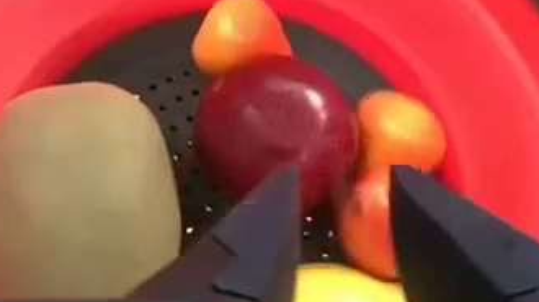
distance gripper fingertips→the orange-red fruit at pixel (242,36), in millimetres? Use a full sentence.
The separation between the fingertips and the orange-red fruit at pixel (242,36) measures 77 millimetres.
